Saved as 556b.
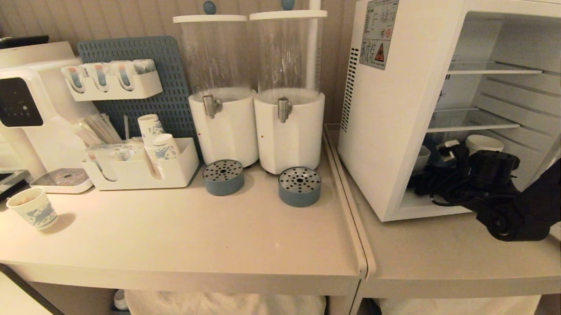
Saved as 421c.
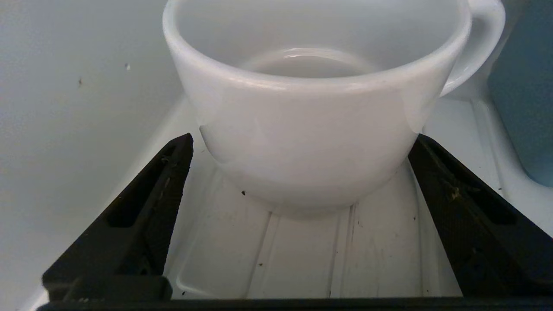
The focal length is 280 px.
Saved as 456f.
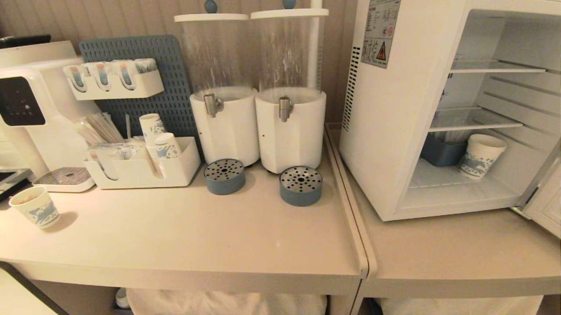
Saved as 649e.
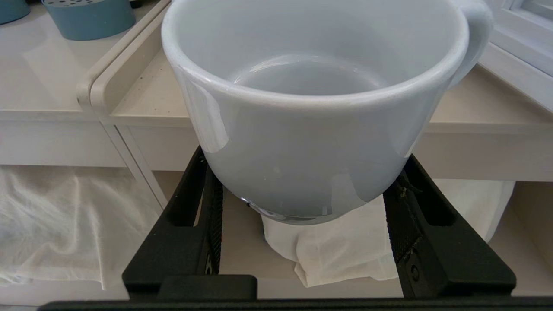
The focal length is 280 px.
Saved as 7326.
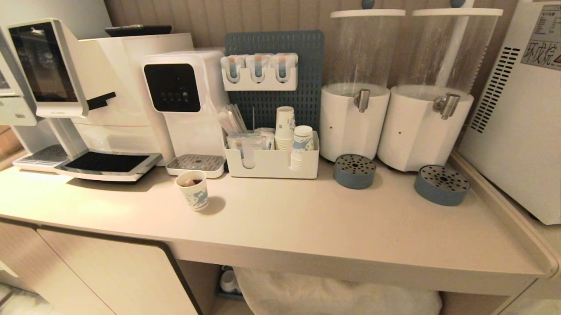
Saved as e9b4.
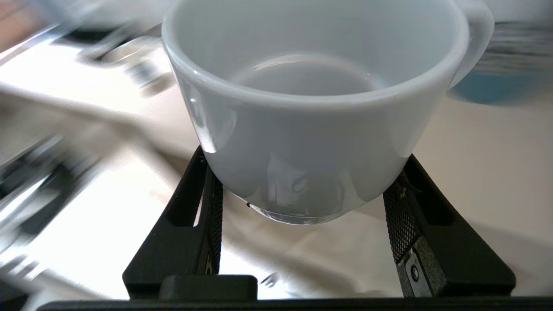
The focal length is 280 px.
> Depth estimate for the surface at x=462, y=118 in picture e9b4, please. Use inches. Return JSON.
{"value_in": 15.1}
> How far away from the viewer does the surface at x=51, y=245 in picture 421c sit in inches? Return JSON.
{"value_in": 5.7}
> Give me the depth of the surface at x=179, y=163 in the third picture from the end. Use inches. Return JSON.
{"value_in": 14.1}
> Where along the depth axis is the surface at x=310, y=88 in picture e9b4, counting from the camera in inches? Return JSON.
{"value_in": 4.5}
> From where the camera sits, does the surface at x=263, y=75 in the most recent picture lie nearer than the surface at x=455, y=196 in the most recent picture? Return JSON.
{"value": true}
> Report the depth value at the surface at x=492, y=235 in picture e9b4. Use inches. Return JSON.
{"value_in": 12.3}
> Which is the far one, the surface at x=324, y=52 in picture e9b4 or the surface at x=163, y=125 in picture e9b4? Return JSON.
{"value": "surface at x=163, y=125 in picture e9b4"}
